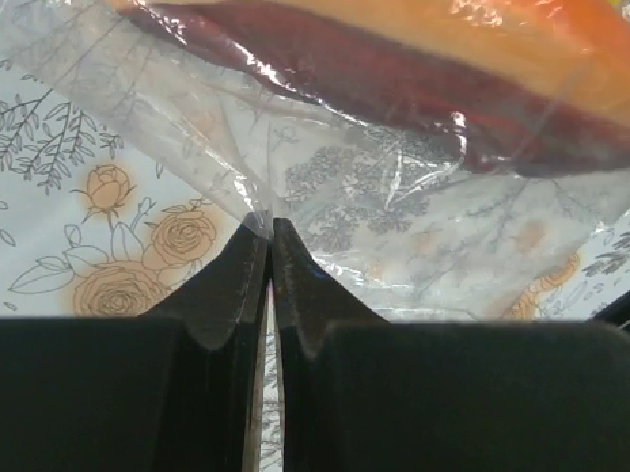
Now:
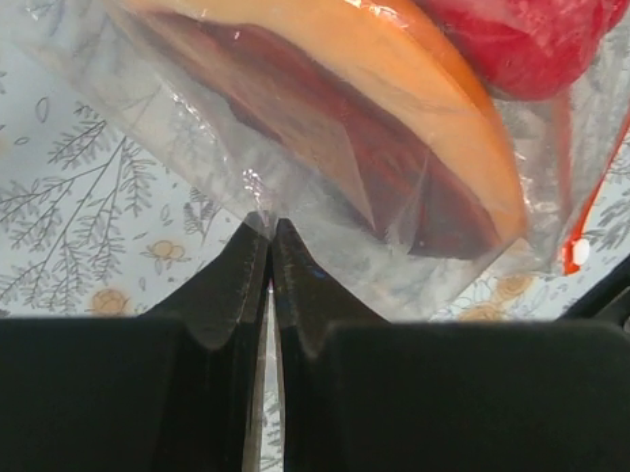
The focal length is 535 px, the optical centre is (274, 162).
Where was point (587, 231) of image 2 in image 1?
out of view
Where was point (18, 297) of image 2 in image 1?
out of view
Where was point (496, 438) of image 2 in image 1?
on the gripper
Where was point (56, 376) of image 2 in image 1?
on the gripper
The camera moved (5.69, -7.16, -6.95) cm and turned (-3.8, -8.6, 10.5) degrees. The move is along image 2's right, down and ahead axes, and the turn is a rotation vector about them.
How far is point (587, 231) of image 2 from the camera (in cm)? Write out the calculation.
Match in image 1: out of view, so can't triangulate
Estimated depth ≈ 34.6 cm
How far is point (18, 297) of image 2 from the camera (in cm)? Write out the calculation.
Match in image 1: out of view, so can't triangulate
Estimated depth ≈ 27.2 cm
